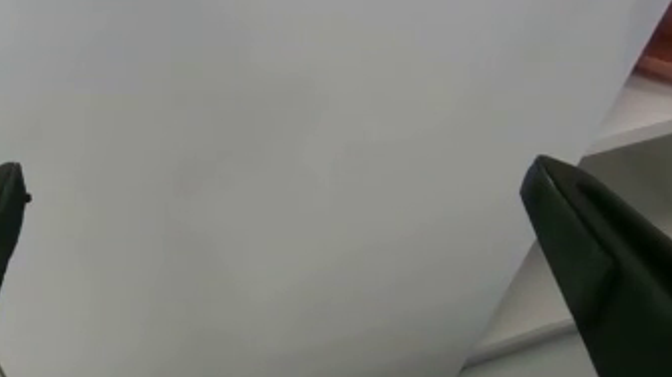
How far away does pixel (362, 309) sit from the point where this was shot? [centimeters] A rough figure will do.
43
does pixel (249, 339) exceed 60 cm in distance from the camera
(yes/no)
No.
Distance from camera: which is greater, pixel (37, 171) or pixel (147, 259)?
pixel (147, 259)
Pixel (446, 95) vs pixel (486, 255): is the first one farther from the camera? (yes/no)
No.
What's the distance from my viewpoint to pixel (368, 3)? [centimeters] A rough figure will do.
25
